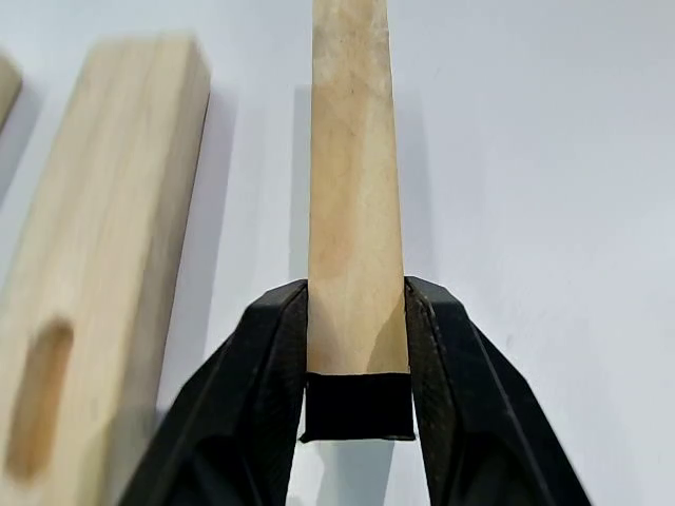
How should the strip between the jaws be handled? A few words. Grip its sides gently but firmly
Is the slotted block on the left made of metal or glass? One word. Wood
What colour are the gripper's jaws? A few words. They are black
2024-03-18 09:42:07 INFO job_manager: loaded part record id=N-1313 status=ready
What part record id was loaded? The part record id loaded was N-1313.
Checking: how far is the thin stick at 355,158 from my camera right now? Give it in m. 0.111 m
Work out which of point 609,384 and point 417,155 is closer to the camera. point 609,384
